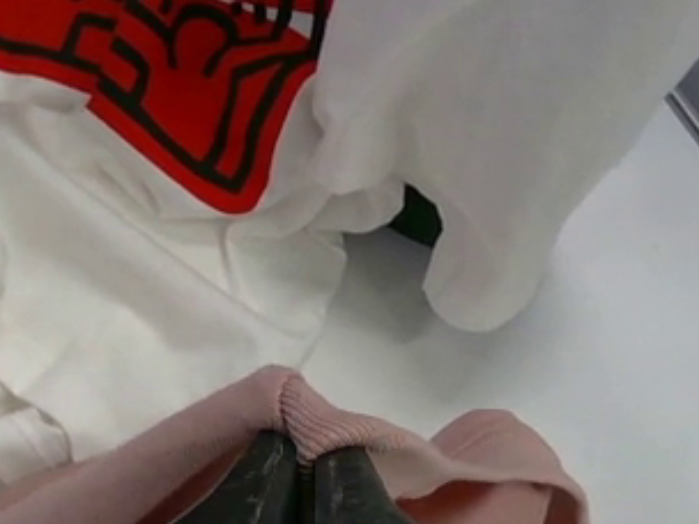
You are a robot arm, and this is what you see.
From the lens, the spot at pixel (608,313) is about 21.8 inches away.
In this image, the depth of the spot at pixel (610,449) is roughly 19.7 inches.
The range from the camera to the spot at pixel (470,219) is 16.3 inches.
